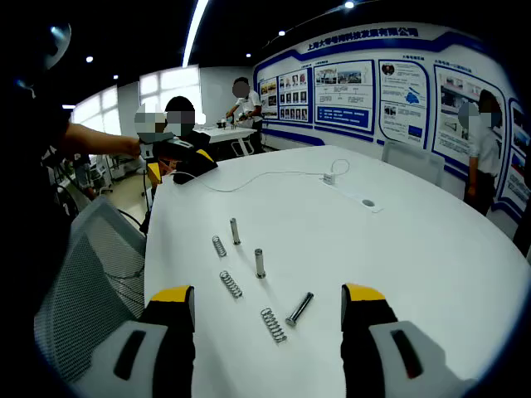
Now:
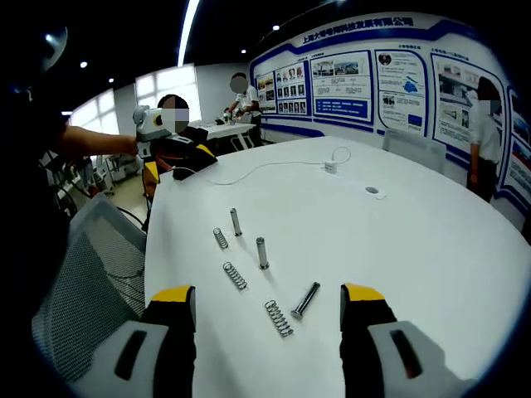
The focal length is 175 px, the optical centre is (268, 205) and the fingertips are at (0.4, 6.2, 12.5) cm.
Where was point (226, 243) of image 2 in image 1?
[225, 251]
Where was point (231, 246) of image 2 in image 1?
[230, 255]
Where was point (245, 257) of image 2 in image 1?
[242, 266]
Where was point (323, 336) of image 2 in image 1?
[315, 342]
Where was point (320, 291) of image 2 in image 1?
[313, 300]
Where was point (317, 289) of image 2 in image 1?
[311, 299]
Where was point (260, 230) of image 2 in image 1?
[258, 238]
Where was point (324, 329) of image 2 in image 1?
[317, 336]
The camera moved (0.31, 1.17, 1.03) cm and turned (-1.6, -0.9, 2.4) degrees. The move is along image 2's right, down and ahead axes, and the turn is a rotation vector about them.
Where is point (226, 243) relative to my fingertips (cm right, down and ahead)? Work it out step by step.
Same point in image 1: (225, 251)
Lens distortion: small
With the camera's turn undone = (225, 251) rotated by (1.6, 0.9, -2.4) degrees = (230, 247)
Parallax in x = 230 - 226 = 4 px, too small to triangulate
Estimated depth ≈ 31.1 cm
Right of the camera ≈ -7.6 cm
Down from the camera ≈ 7.0 cm
From the fingertips = (right, down, depth) - fingertips = (-7.6, 7.0, 31.1) - (0.4, 6.2, 12.5) = (-8.0, 0.8, 18.6) cm
Between the fingers? no
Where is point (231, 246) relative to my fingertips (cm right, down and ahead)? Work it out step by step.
Same point in image 1: (230, 255)
Lens distortion: small
With the camera's turn undone = (230, 255) rotated by (1.6, 0.9, -2.4) degrees = (235, 251)
Parallax in y = 251 - 246 = 5 px, too small to triangulate
Estimated depth ≈ 31.2 cm
Right of the camera ≈ -6.7 cm
Down from the camera ≈ 7.6 cm
From the fingertips = (right, down, depth) - fingertips = (-6.7, 7.6, 31.2) - (0.4, 6.2, 12.5) = (-7.1, 1.4, 18.7) cm
Between the fingers? no
